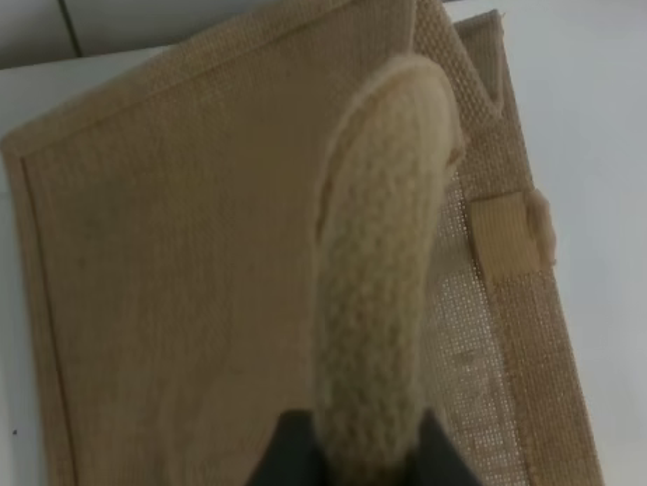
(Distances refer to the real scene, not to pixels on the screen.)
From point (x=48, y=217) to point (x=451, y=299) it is 22 centimetres.
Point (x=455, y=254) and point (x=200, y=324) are 14 centimetres apart.
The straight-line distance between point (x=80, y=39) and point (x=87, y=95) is 7 centimetres.
